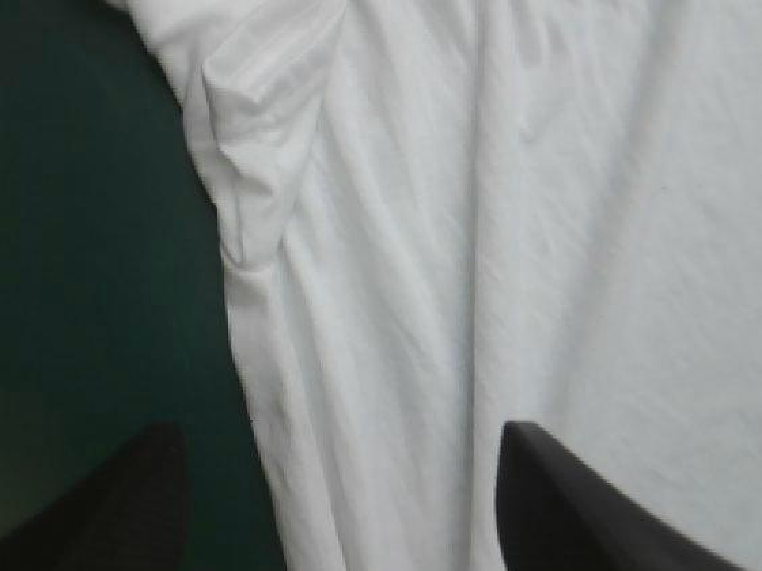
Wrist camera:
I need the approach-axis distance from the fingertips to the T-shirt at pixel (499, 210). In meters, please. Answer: 0.144m
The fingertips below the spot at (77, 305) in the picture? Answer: yes
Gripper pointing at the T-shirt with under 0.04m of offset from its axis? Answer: no
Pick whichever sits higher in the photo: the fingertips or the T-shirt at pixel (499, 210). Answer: the T-shirt at pixel (499, 210)
